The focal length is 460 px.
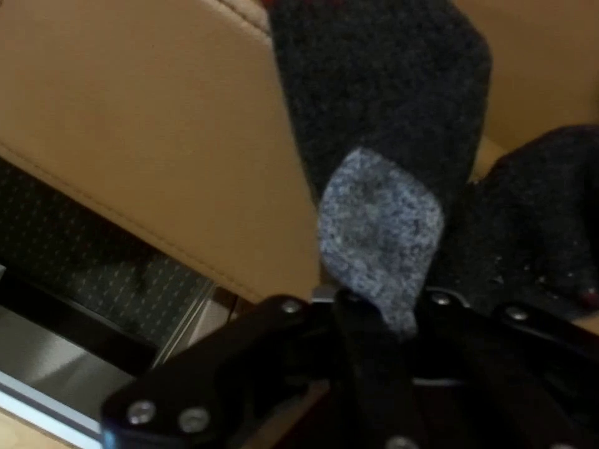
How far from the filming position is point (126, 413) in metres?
0.08

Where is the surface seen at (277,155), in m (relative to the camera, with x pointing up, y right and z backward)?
(0.026, -0.009, -0.176)

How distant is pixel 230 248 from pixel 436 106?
9.6cm

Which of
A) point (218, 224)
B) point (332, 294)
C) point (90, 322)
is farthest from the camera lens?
point (90, 322)

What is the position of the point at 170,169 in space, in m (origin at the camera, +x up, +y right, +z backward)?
(0.022, -0.051, -0.179)

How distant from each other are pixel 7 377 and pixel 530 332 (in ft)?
0.80

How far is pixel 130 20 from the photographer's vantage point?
6.34 inches

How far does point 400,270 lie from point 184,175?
0.306ft

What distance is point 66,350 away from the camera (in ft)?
3.04

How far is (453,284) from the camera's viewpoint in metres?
0.16

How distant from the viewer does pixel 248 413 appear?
0.339 feet

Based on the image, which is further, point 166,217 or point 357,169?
point 166,217

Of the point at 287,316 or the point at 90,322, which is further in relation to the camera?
the point at 90,322

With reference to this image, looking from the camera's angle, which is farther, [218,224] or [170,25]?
[218,224]

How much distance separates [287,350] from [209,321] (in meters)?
0.23

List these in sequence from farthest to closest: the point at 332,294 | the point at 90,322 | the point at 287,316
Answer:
the point at 90,322
the point at 332,294
the point at 287,316

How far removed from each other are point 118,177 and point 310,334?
0.11 metres

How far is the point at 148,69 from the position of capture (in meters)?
0.17

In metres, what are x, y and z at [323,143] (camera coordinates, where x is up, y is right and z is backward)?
(0.028, 0.008, -0.160)

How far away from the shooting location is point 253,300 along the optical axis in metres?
0.20

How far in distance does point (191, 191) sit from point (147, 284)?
845 millimetres

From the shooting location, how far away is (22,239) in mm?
945

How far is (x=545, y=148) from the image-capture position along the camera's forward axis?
6.05 inches
